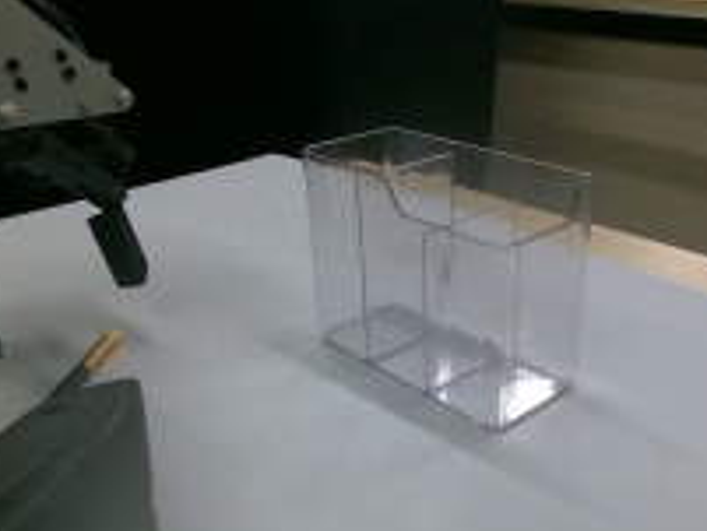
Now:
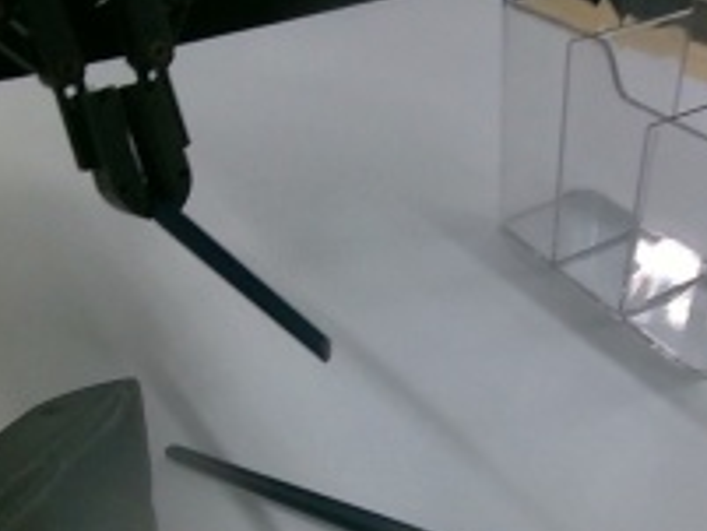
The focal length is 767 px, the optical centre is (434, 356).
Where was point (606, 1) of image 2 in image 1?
[388, 155]
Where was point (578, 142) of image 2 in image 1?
[375, 256]
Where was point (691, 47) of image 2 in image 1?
[456, 189]
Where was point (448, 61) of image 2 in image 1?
[268, 216]
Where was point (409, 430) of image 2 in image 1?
[254, 503]
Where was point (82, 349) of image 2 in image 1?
out of view
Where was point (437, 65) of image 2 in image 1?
[259, 219]
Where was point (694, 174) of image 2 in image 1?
[462, 267]
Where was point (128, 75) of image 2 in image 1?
out of view
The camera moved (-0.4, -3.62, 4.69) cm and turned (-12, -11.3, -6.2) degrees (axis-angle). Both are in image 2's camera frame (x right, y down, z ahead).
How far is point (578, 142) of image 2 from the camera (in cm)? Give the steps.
Match in image 1: (375, 256)
Lens distortion: small
Without the rotation = (375, 256) rotated by (12, 11.3, 6.2) degrees = (549, 86)
Disparity in y = 86 - 142 = -56 px
Pixels from centre = 86 - 356 = -270 px
Depth = (focal length × move down - pixels from centre × move ahead) / disparity = (767 × (-3.62) - (-270) × 4.69) / (-56) = (-2776.54 - (-1266.3)) / (-56) = -1510.24 / (-56) = 27.0 cm
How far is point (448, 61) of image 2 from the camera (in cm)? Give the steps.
Match in image 1: (268, 216)
Lens distortion: small
Without the rotation = (268, 216) rotated by (12, 11.3, 6.2) degrees = (442, 36)
Disparity in y = 36 - 61 = -25 px
Pixels from centre = 36 - 356 = -320 px
Depth = (focal length × move down - pixels from centre × move ahead) / disparity = (767 × (-3.62) - (-320) × 4.69) / (-25) = (-2776.54 - (-1500.8)) / (-25) = -1275.74 / (-25) = 51.0 cm
